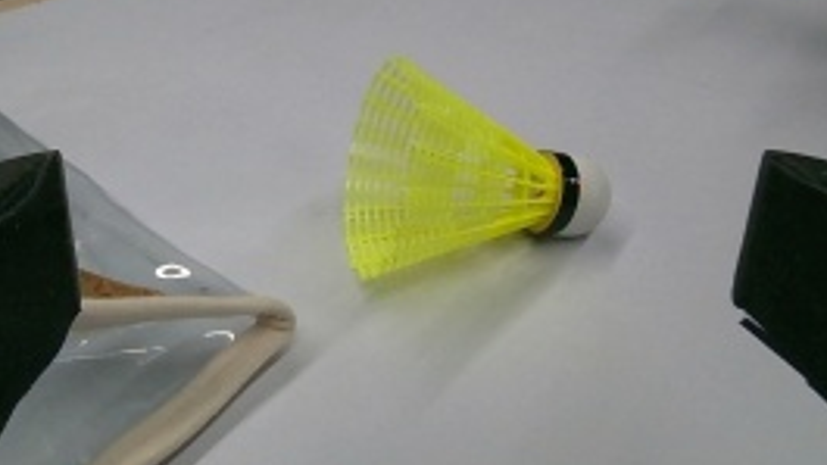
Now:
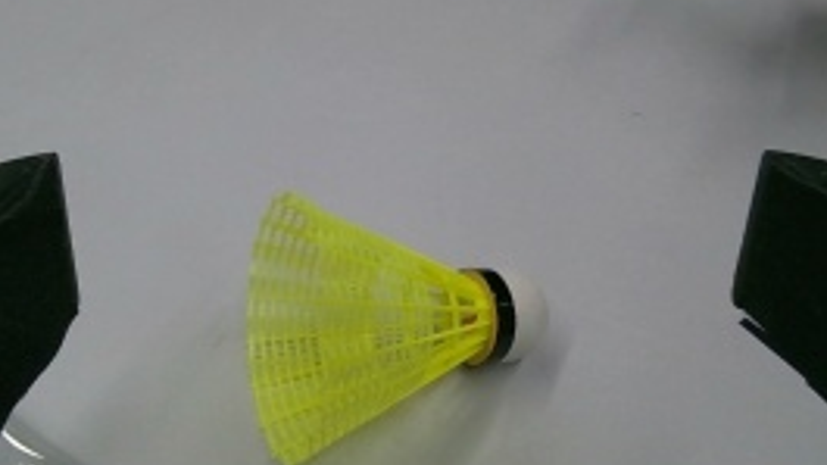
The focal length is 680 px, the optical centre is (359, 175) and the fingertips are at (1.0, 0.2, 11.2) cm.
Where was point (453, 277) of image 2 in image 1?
[531, 155]
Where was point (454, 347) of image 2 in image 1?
[521, 214]
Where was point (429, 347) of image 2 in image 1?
[498, 210]
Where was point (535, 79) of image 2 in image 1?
[608, 60]
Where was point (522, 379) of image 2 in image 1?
[585, 254]
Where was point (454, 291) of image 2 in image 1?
[528, 167]
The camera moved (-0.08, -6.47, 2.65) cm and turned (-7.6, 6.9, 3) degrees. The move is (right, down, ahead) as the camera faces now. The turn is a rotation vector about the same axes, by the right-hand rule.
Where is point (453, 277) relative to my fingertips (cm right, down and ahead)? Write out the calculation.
In image 1: (531, 155)
Lens distortion: small
With the camera's turn undone = (531, 155) rotated by (7.6, -6.9, -3) degrees = (444, 58)
Parallax in y = 58 - 277 = -219 px
Pixels from centre = 58 - 175 = -117 px
Depth = (focal length * move down - pixels from centre * move ahead) / parallax = (680 * (-6.47) - (-117) * 2.65) / (-219) = (-4399.6 - (-310.05)) / (-219) = -4089.55 / (-219) = 18.7 cm
Right of the camera = (x - centre x) * depth / focal length = (453 - 359) * 18.7 / 680 = 2.6 cm
Down from the camera = (y - centre y) * depth / focal length = (277 - 175) * 18.7 / 680 = 2.8 cm
From the fingertips = (right, down, depth) - fingertips = (2.6, 2.8, 18.7) - (1.0, 0.2, 11.2) = (1.6, 2.6, 7.5) cm
Between the fingers? no
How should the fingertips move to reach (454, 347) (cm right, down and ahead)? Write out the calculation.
In image 1: (521, 214)
Lens distortion: small
With the camera's turn undone = (521, 214) rotated by (7.6, -6.9, -3) degrees = (436, 117)
Parallax in y = 117 - 347 = -230 px
Pixels from centre = 117 - 175 = -58 px
Depth = (focal length * move down - pixels from centre * move ahead) / parallax = (680 * (-6.47) - (-58) * 2.65) / (-230) = (-4399.6 - (-153.7)) / (-230) = -4245.9 / (-230) = 18.5 cm
Right of the camera = (x - centre x) * depth / focal length = (454 - 359) * 18.5 / 680 = 2.6 cm
Down from the camera = (y - centre y) * depth / focal length = (347 - 175) * 18.5 / 680 = 4.7 cm
From the fingertips = (right, down, depth) - fingertips = (2.6, 4.7, 18.5) - (1.0, 0.2, 11.2) = (1.6, 4.5, 7.3) cm
Between the fingers? no
